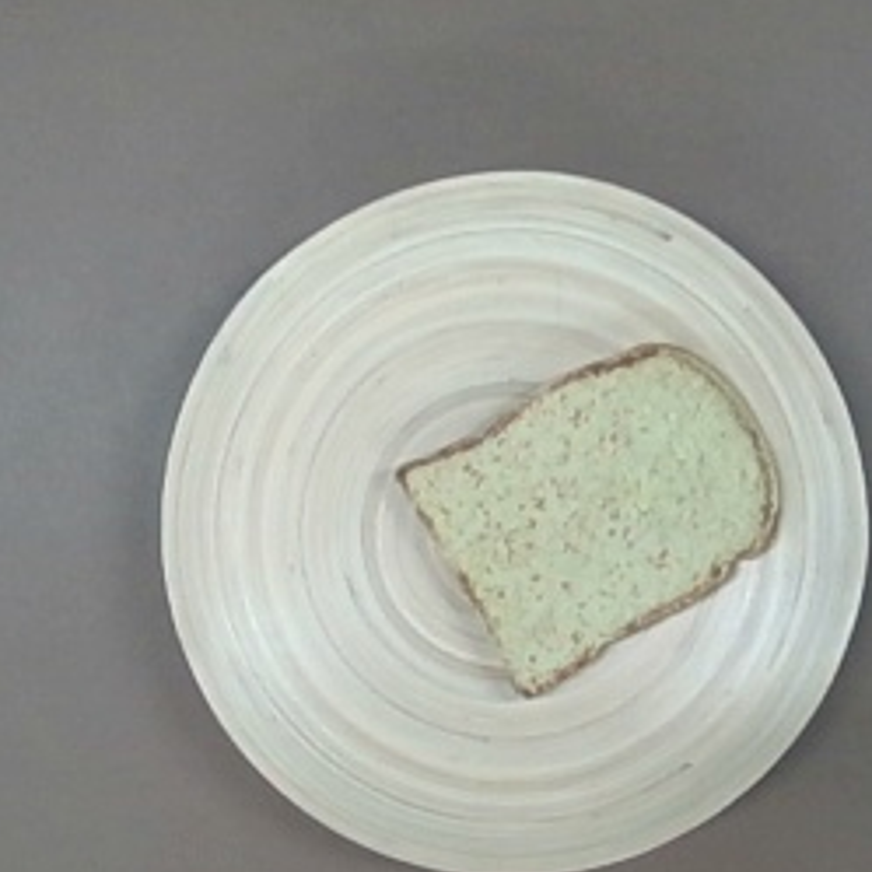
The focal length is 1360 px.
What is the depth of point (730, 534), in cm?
57.6
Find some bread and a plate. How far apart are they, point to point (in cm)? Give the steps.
Bread: at (604, 509), depth ≈ 58.5 cm
Plate: at (450, 299), depth ≈ 58.8 cm
Difference across the image ≈ 11.3 cm
Depth difference = 58.8 - 58.5 = 0.3 cm
Total distance = √(difference across the image² + depth difference²) = √(11.3² + 0.3²) = 11.3 cm
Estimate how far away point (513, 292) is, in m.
0.586
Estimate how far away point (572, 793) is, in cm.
60.9
